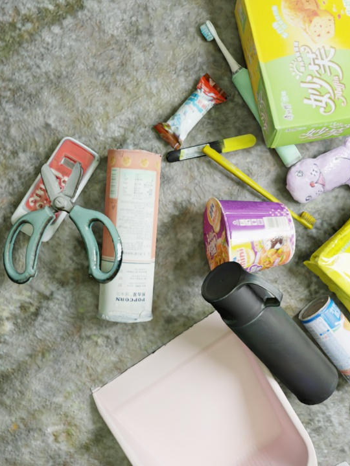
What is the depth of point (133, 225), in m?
0.726
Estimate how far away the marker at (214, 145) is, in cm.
80.6
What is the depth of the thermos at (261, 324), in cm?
75.2
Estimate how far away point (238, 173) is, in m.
0.807
